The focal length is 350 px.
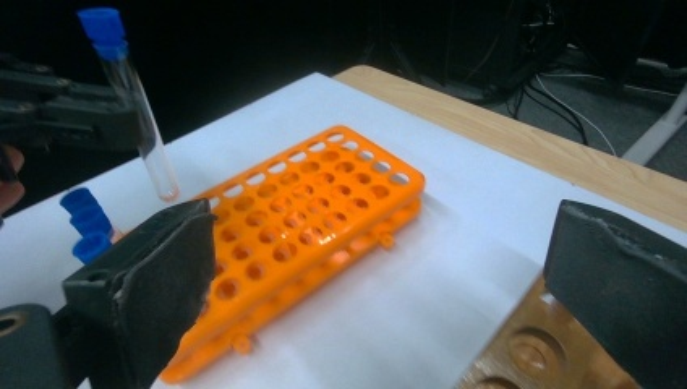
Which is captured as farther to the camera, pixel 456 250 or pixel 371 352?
pixel 456 250

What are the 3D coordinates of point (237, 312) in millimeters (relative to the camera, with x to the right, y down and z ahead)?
(-68, 76, 226)

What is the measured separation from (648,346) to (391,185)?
9.08 inches

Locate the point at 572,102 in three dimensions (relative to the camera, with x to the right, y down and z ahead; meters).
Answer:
(1.022, -0.405, 1.555)

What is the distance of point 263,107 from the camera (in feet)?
1.663

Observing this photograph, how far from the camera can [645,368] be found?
2.54 inches

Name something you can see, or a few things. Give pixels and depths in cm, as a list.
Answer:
- orange rack (324, 201): 28.8 cm

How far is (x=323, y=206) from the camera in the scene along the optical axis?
0.943 feet

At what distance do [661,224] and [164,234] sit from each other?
1.236 ft

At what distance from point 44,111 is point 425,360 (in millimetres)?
263

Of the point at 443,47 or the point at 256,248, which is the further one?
the point at 443,47

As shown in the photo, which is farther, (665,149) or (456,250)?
(665,149)

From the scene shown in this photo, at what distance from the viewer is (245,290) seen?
0.761 ft

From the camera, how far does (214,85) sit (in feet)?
3.614

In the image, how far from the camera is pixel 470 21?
4.401 ft

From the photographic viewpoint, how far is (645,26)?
1218 mm

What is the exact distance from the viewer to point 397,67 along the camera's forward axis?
1538 mm

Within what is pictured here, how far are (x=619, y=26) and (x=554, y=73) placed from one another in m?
0.389
